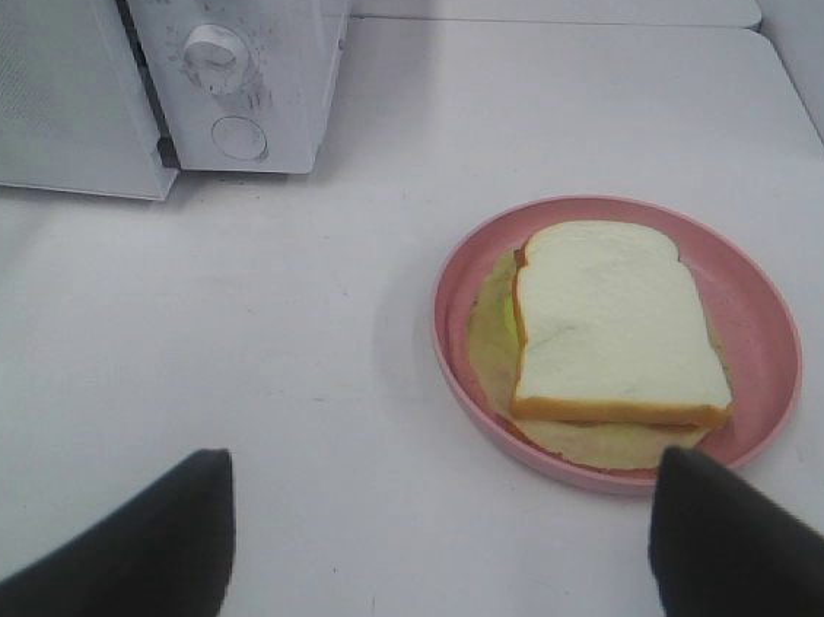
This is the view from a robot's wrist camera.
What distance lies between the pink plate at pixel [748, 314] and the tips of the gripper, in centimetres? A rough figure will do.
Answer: 38
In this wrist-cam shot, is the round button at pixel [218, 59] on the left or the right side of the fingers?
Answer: left
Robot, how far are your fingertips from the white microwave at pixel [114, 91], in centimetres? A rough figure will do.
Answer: 44
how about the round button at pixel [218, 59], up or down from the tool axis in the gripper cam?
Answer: up
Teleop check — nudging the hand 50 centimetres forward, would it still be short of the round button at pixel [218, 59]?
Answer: no
